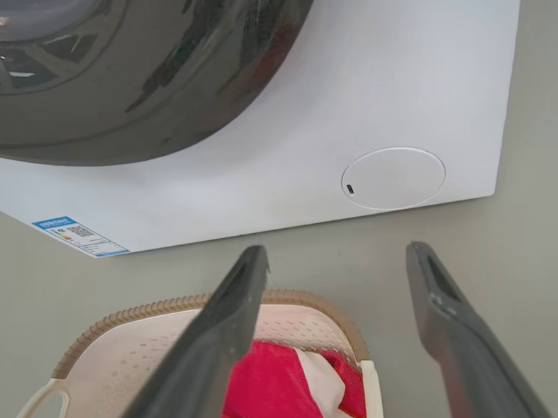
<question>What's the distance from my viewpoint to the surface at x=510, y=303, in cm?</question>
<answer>Looking through the camera, the surface at x=510, y=303 is about 30.5 centimetres away.</answer>
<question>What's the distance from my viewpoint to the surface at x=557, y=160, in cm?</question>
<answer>Looking through the camera, the surface at x=557, y=160 is about 35.2 centimetres away.</answer>
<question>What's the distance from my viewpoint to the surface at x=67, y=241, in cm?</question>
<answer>Looking through the camera, the surface at x=67, y=241 is about 50.2 centimetres away.</answer>
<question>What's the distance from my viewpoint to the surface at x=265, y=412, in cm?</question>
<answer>Looking through the camera, the surface at x=265, y=412 is about 29.2 centimetres away.</answer>
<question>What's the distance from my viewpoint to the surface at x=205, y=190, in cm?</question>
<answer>Looking through the camera, the surface at x=205, y=190 is about 36.1 centimetres away.</answer>
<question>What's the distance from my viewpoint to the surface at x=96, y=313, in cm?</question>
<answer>Looking through the camera, the surface at x=96, y=313 is about 50.7 centimetres away.</answer>
